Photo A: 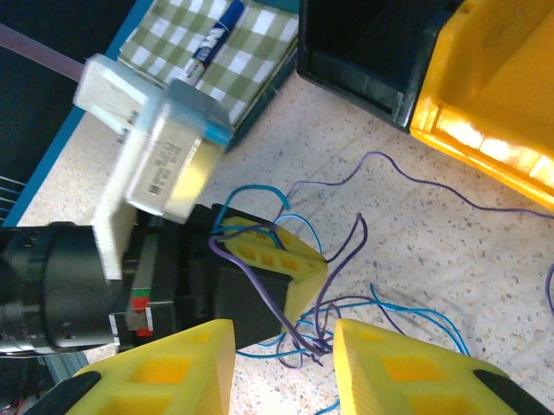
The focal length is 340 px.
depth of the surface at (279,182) 0.309m
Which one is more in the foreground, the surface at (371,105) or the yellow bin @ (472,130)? The yellow bin @ (472,130)
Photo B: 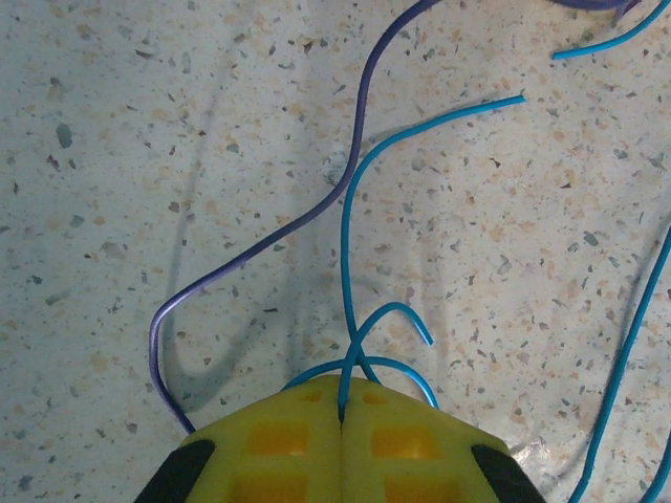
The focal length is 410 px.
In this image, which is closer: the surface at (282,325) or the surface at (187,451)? The surface at (187,451)
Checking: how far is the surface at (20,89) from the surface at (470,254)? 0.114m
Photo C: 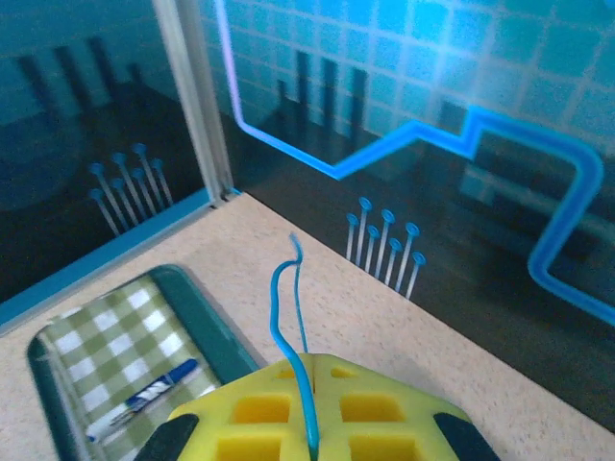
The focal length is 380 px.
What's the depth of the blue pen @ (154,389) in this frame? 0.430m
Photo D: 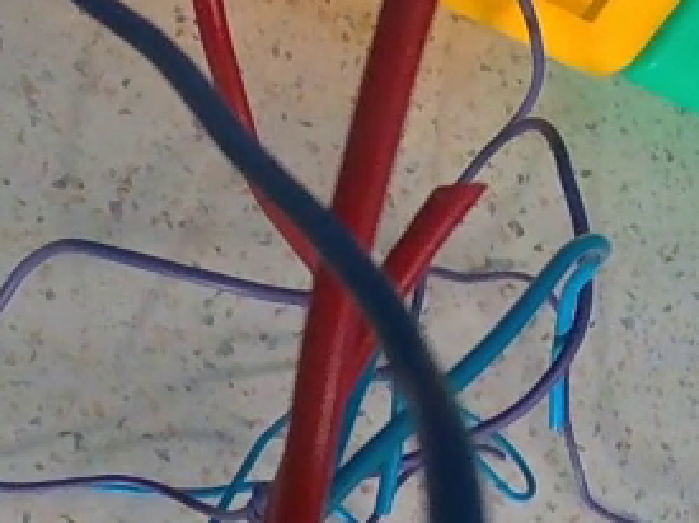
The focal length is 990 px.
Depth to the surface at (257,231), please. 0.212m
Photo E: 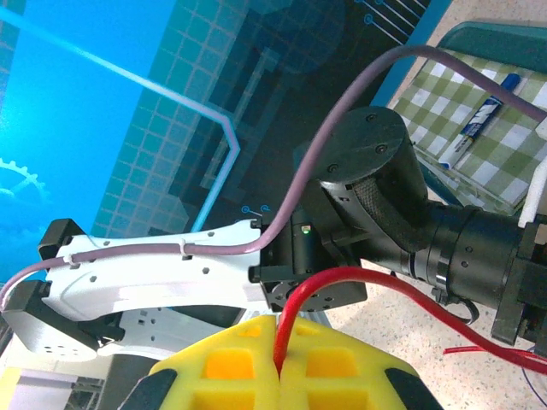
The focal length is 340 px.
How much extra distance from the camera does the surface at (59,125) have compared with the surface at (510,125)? 0.195m
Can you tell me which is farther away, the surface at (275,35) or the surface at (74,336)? The surface at (275,35)
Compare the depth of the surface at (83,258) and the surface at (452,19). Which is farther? The surface at (452,19)
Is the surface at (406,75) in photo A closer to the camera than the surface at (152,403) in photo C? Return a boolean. True
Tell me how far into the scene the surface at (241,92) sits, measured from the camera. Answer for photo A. 0.356m
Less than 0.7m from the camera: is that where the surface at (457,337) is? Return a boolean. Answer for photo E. True
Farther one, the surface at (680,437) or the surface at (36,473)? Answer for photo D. The surface at (680,437)
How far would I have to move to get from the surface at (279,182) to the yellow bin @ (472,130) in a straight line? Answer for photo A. 0.160m
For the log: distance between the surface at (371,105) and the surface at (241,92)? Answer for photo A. 0.160m
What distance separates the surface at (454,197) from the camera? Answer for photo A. 0.231m
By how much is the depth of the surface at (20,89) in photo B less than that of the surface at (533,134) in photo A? 0.121m
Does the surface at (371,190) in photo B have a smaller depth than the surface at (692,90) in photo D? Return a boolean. True
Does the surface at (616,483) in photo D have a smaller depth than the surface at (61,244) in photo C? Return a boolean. True
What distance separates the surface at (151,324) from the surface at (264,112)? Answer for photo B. 0.057m
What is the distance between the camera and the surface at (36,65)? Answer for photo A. 0.531m
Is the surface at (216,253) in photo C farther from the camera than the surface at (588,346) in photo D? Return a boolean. True
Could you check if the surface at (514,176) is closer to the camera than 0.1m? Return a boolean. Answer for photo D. False
